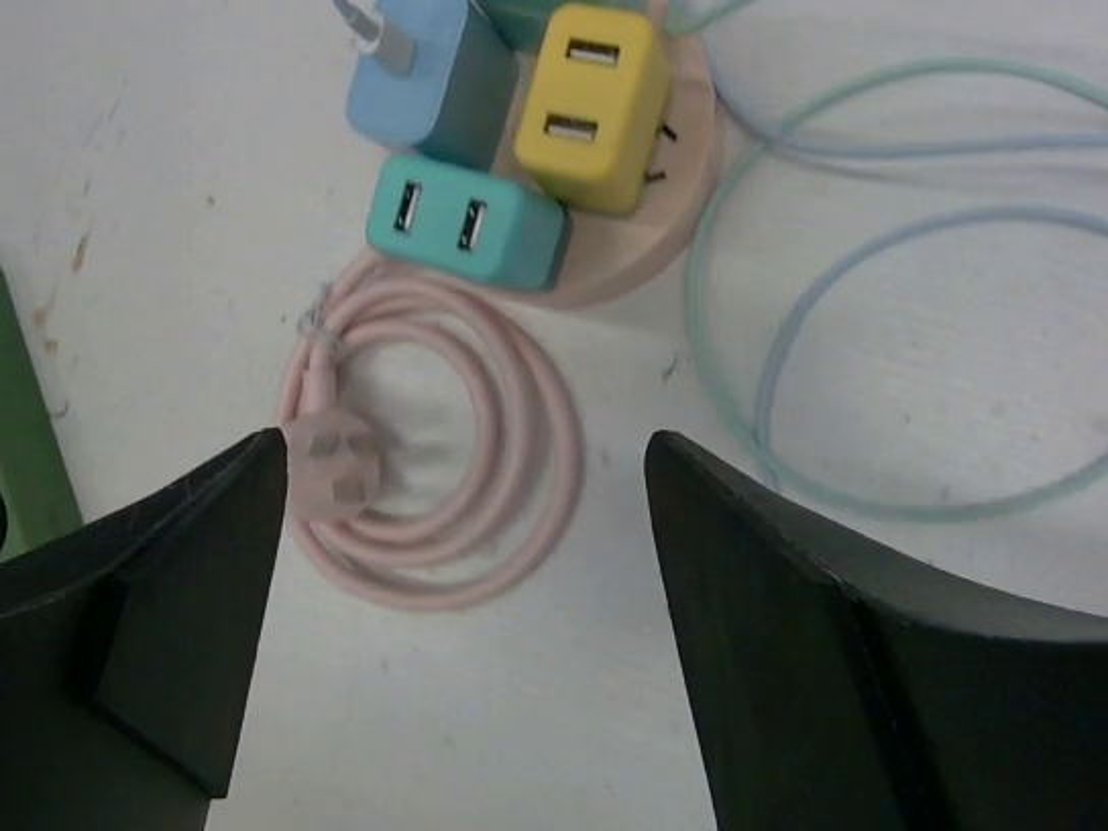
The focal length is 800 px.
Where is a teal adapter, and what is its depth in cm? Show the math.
Position in the image: (471, 225)
Endpoints: (454, 273), (483, 171)
Size in pixels = √((483 − 454)² + (273 − 171)²) = 106 px
Actual size ≈ 2.5 cm
Depth = focal length × actual size ÷ size in pixels = 800 × 2.5 ÷ 106 = 18.9 cm
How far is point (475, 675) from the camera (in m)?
0.266
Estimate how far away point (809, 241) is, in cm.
23.4
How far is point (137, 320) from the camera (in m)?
0.320
